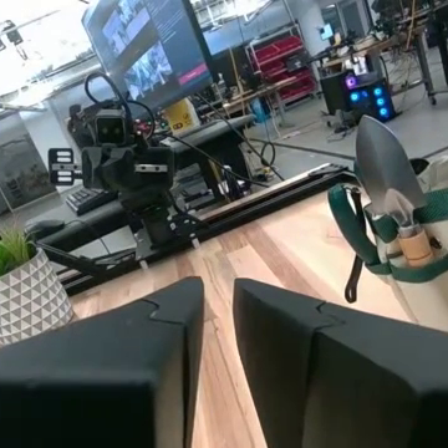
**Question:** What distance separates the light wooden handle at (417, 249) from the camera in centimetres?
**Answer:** Looks like 26.5 cm.

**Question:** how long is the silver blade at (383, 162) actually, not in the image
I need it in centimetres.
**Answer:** 7.4 cm end to end.

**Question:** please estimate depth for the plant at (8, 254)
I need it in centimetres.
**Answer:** The camera is 64.1 cm from the plant at (8, 254).

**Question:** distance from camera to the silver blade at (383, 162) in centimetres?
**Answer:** Depth: 26.3 cm.

